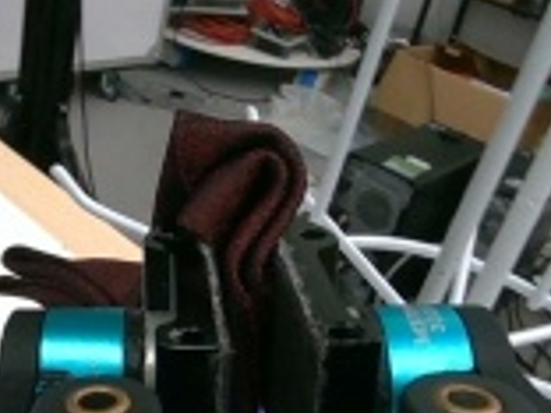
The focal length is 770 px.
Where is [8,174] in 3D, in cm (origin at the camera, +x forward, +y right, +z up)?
(66.0, -23.8, 2.9)

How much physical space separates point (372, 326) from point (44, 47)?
1.45 m

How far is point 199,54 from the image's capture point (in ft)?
10.67

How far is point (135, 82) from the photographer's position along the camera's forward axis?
288.2 cm

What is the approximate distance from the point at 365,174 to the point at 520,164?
467mm

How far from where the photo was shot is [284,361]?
0.317 feet

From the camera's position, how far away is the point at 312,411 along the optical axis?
0.282ft

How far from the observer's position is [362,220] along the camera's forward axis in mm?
1675

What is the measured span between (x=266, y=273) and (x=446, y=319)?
0.03 metres

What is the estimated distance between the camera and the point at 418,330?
0.293 feet

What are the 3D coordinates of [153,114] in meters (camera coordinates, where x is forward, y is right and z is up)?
(2.654, -0.429, 0.317)

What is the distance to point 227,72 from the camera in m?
3.22

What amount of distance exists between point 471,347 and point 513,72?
115.59 inches

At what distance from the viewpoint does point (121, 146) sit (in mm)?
2373
